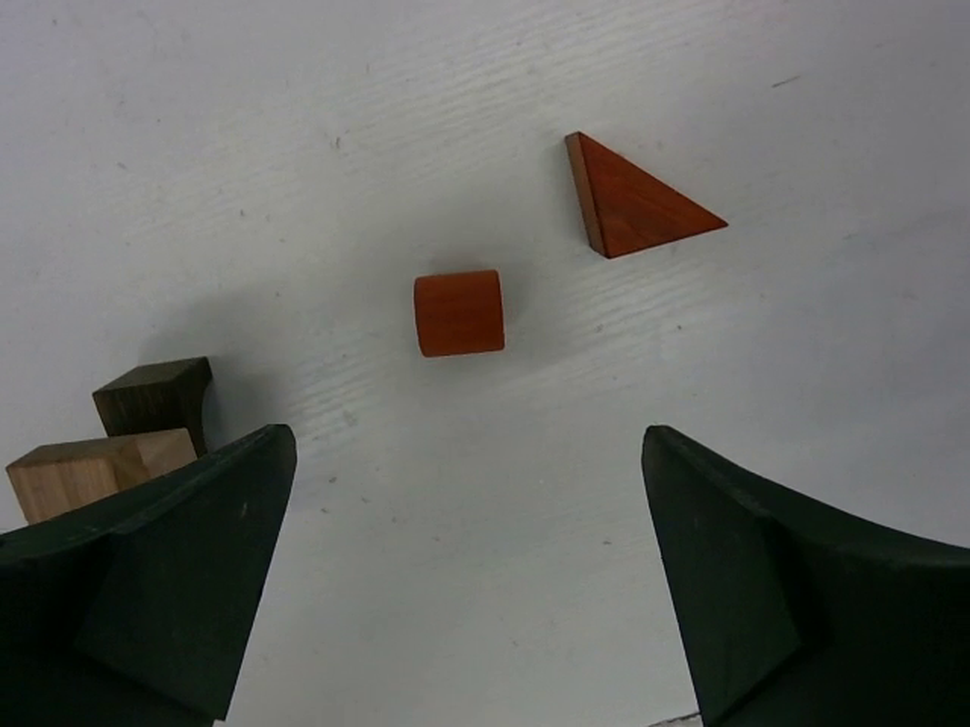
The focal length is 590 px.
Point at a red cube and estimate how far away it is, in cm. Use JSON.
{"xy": [458, 314], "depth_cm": 20.2}
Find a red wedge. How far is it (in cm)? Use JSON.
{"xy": [637, 205], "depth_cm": 19.1}
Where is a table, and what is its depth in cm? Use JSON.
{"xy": [456, 91], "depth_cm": 21.2}
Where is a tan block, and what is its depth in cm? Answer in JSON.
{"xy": [99, 468], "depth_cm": 16.7}
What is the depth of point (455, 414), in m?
0.243
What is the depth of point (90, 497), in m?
0.169
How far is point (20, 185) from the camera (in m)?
0.211
